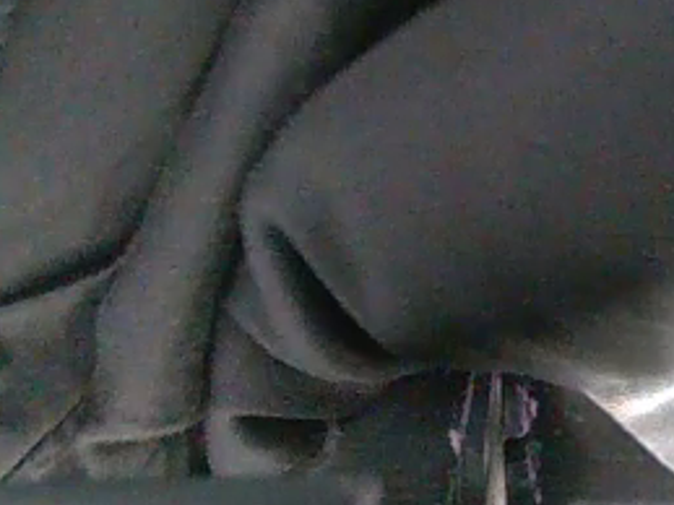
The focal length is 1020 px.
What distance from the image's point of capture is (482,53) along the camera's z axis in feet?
0.348

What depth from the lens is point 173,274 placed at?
121 mm

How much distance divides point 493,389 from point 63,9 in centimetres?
6.1

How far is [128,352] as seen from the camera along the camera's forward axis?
0.126 metres

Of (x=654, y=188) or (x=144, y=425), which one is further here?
(x=144, y=425)

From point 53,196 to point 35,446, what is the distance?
0.033 metres

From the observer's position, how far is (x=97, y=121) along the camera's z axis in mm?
112

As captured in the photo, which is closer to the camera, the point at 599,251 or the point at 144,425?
the point at 599,251

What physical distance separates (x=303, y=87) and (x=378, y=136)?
10 mm

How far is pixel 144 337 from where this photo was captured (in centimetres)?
12.5

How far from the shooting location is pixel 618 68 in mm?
99

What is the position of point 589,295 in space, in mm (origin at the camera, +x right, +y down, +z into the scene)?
(28, 5, 112)

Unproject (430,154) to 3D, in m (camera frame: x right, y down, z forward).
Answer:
(0.010, -0.011, 0.111)

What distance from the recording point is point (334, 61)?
0.374 ft

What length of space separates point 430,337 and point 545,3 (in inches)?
1.60

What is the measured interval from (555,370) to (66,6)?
0.218 feet

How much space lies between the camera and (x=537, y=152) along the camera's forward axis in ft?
0.348

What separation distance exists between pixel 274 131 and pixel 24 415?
0.044 meters

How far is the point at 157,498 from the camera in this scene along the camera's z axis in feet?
0.119

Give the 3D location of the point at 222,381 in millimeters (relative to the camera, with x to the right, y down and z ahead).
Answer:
(-14, 16, 137)
